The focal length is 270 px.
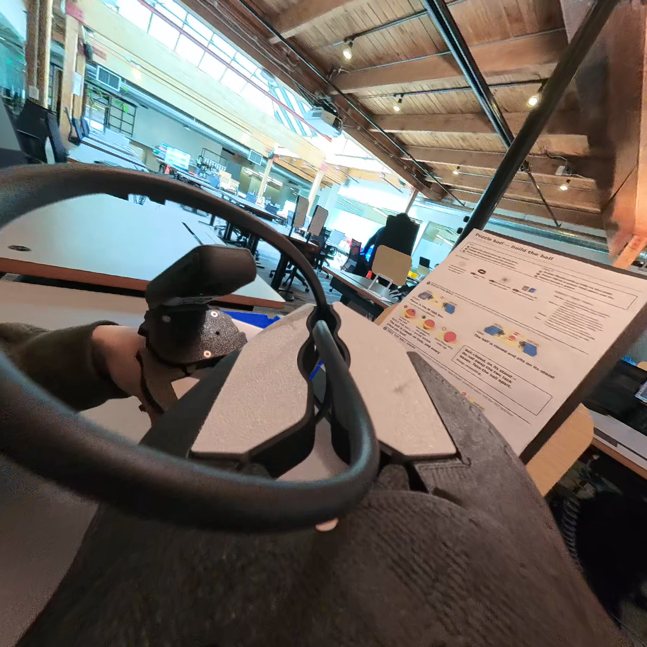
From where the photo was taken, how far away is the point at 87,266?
0.670 meters

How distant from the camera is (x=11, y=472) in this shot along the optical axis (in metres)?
0.288

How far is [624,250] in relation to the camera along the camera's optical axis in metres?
4.656

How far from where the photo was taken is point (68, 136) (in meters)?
4.017

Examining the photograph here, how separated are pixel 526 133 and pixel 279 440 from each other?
3.200 feet

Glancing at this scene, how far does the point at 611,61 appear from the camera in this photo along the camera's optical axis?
6.299ft

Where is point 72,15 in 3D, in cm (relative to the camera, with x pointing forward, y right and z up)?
(388.2, -358.8, 440.7)

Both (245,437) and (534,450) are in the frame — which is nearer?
(245,437)

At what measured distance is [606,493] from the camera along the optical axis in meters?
1.371

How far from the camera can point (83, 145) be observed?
159.60 inches

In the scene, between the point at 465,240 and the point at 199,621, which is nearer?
the point at 199,621

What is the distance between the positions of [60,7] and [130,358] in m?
6.672

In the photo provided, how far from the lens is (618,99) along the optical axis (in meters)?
2.193

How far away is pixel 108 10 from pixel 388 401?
6.980 metres

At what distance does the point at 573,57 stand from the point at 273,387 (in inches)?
41.31

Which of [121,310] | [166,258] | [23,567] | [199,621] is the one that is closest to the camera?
[199,621]

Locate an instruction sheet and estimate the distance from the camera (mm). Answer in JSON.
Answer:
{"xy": [518, 325], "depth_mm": 425}

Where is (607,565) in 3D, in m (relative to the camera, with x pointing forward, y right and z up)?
(1.320, 1.380, -1.179)
